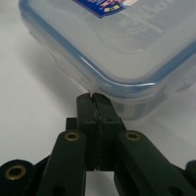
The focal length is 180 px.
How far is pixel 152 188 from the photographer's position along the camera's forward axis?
4.8 centimetres

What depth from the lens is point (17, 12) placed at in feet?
0.677

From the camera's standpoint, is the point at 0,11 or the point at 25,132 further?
the point at 0,11

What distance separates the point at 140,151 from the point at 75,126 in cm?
3.2

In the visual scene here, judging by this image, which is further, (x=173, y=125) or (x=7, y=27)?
(x=7, y=27)

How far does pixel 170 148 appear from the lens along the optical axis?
0.368 ft

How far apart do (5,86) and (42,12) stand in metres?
0.074

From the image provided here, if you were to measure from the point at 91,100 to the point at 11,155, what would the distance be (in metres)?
0.074

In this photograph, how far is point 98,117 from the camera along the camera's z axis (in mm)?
80

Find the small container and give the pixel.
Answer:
(144, 45)

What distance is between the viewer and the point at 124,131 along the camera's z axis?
0.242 feet

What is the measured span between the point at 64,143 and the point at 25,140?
0.238 feet

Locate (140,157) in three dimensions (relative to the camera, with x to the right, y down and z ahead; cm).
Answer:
(1.4, 2.0, 6.0)

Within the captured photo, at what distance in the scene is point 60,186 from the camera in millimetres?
47

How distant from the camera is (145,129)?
112 millimetres

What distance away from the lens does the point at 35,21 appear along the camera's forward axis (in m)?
0.113

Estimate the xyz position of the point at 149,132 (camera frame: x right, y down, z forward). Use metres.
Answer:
(0.033, 0.022, 0.118)
